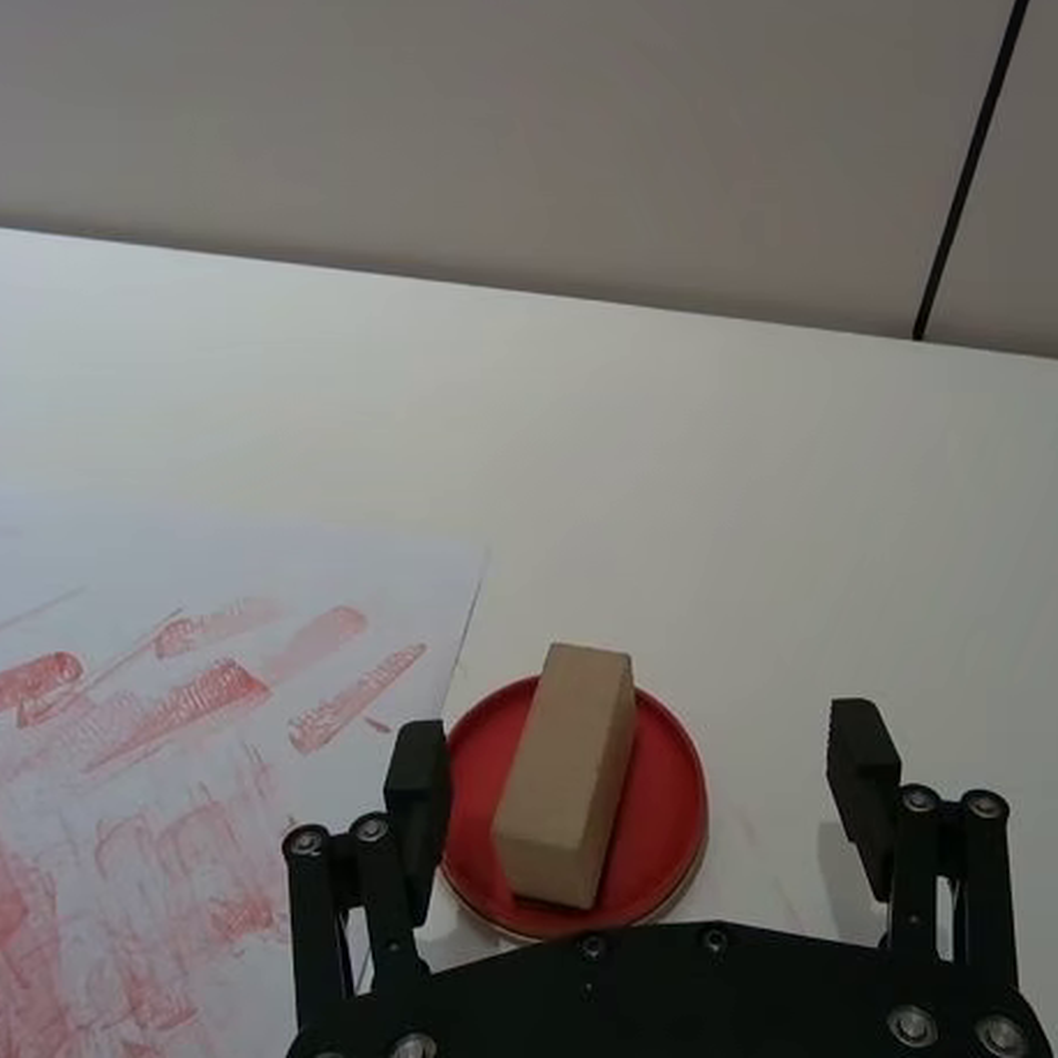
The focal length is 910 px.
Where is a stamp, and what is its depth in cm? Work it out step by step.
Pixel: (567, 765)
Edges: (534, 900), (598, 649)
Span in the image = √((598 - 534)² + (900 - 649)²) = 259 px
Actual span ≈ 5.5 cm
Depth = focal length × actual span / span in the image = 910 × 5.5 / 259 = 19.3 cm
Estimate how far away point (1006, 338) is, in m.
0.346
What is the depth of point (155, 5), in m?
0.322
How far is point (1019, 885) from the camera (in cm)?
21.2
